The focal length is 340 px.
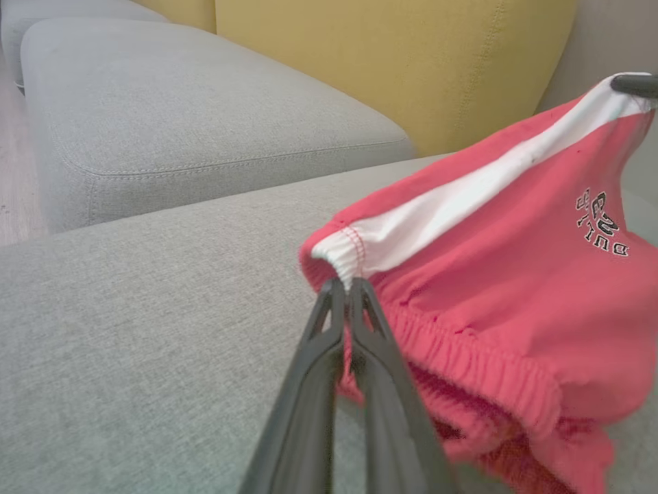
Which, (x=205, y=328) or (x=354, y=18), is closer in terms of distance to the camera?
(x=205, y=328)

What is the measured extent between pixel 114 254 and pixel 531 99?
80.8 centimetres

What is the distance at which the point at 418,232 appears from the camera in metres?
0.137

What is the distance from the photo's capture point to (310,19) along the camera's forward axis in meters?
0.848

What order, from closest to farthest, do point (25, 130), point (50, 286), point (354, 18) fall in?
point (50, 286) < point (354, 18) < point (25, 130)

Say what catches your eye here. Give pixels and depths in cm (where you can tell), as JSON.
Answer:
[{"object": "garment", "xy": [496, 289]}, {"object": "yellow backrest", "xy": [386, 62], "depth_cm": 69.4}]

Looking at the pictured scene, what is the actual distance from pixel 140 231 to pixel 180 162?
0.634 ft

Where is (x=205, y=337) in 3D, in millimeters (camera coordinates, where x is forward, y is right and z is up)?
(156, -57, -42)

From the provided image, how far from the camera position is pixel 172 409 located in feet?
0.417

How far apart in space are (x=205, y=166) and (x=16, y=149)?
3.554 feet

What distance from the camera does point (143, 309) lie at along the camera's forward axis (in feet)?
0.549

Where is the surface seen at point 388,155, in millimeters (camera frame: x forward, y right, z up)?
(577, 102, 157)

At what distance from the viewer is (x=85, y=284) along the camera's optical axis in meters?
0.181

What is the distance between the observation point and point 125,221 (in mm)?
240

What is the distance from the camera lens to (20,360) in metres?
0.139

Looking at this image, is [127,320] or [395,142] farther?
[395,142]

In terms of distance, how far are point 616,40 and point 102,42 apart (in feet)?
3.435

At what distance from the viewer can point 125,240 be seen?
21.9 cm
